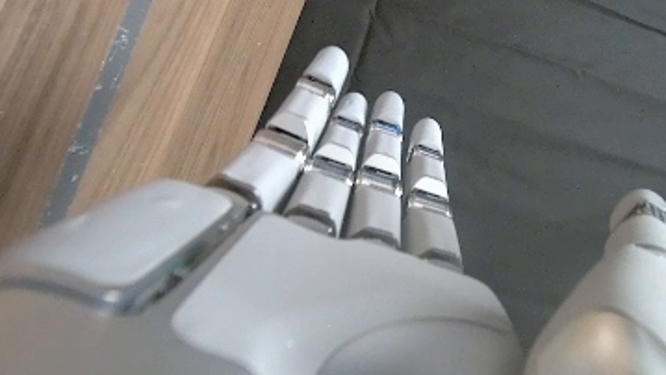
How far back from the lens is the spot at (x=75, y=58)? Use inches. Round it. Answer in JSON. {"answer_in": 10}
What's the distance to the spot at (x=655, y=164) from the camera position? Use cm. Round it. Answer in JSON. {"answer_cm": 48}
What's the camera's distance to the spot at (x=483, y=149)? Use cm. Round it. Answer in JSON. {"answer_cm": 51}
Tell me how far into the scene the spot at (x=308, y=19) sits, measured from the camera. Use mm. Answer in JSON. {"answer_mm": 529}
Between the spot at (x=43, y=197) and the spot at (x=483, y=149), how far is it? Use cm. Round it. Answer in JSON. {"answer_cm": 43}
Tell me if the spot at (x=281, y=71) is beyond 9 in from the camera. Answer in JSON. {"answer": true}
